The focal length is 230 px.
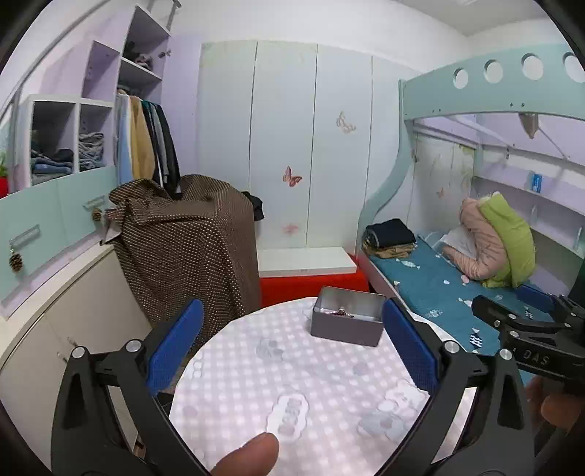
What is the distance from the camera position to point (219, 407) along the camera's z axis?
0.852 feet

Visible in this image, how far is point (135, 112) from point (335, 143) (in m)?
1.191

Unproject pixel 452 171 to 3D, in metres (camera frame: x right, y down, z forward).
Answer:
(1.325, -0.533, 1.473)

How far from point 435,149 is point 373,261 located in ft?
3.395

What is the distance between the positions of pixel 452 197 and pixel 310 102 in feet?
4.547

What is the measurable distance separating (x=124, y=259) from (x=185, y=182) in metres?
0.654

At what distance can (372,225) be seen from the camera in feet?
4.879

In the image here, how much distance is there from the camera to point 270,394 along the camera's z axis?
0.295m

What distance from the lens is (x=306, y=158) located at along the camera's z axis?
1.383 meters

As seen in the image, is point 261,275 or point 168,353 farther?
point 261,275

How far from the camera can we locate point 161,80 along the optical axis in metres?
0.982

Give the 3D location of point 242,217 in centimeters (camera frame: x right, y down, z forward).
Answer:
(-21.6, -7.8, 93.8)

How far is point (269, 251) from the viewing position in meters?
1.533

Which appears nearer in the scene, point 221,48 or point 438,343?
point 438,343

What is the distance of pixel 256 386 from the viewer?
308mm

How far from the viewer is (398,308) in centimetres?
9.8

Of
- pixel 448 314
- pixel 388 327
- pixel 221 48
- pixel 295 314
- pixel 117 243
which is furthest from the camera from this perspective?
pixel 221 48
